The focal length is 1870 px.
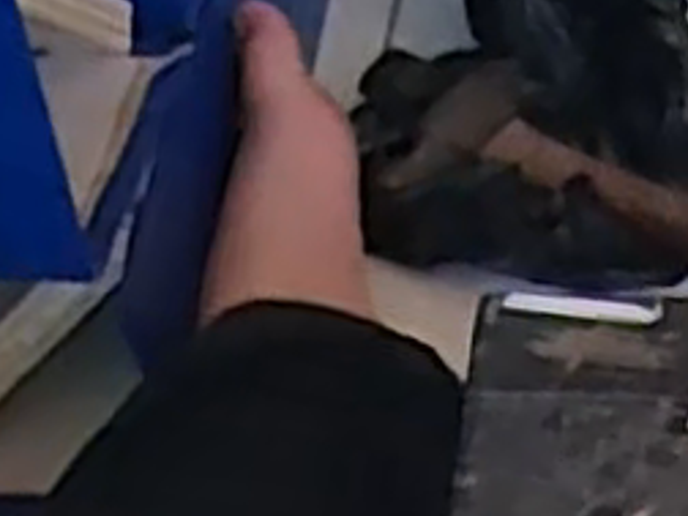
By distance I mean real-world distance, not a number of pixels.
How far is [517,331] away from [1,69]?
0.616 feet

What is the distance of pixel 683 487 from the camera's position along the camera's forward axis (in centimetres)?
38.5

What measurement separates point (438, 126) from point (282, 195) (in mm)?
113

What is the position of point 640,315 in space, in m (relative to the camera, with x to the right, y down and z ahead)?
(0.067, 0.013, 0.420)

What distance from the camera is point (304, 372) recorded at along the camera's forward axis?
63.4 centimetres

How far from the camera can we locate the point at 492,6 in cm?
79.9

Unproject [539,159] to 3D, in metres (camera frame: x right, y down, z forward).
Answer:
(0.077, -0.039, 0.739)

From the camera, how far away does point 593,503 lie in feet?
1.26

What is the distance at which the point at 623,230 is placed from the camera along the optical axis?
0.71 metres

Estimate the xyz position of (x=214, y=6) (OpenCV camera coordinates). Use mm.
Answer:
(-47, -92, 700)

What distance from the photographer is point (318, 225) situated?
66.7 centimetres

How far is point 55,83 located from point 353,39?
263 mm

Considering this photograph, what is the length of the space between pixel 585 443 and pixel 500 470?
0.02 meters

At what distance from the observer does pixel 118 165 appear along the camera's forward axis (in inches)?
24.27

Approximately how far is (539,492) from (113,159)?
26.6 centimetres

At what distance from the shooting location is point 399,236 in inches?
28.58

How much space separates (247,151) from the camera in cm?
67.7
